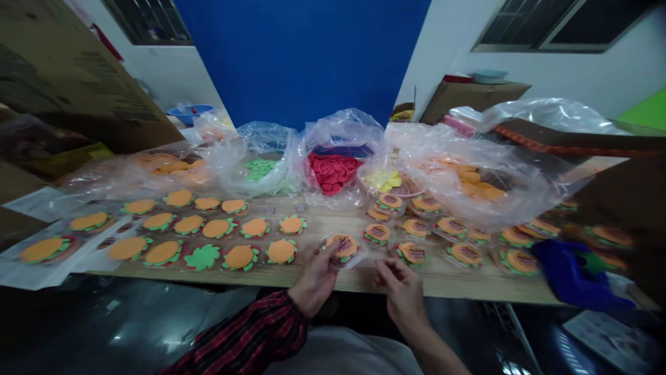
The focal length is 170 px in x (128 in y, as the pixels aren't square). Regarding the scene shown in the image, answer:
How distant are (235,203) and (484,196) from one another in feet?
2.457

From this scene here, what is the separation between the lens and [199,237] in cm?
38.7

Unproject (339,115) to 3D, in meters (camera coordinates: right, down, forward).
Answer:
(0.013, -0.222, 0.387)

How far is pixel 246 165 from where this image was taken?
2.225ft

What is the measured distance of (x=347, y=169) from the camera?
0.599m

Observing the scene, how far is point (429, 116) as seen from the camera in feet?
5.347

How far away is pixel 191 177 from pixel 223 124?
0.465 m

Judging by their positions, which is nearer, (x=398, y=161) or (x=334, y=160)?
(x=398, y=161)

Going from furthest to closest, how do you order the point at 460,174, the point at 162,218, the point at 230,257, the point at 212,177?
the point at 460,174 → the point at 212,177 → the point at 162,218 → the point at 230,257

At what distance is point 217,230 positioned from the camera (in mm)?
396

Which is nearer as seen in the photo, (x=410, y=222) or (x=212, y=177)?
(x=410, y=222)

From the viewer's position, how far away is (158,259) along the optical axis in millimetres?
337

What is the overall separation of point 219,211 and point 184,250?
0.139 meters

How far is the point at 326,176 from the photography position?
538 millimetres

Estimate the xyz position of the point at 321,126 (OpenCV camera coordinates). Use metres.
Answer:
(-0.031, -0.207, 0.430)

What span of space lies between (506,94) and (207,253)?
2.292 metres

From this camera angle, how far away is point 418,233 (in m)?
0.436

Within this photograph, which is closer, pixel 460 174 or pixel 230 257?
pixel 230 257

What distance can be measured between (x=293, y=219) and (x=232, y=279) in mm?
207

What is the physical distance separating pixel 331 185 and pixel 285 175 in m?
0.160

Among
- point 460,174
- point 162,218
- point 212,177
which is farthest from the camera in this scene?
point 460,174

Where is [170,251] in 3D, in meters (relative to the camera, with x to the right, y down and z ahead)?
(-0.363, 0.190, 0.351)

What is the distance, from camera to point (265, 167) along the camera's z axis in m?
0.647
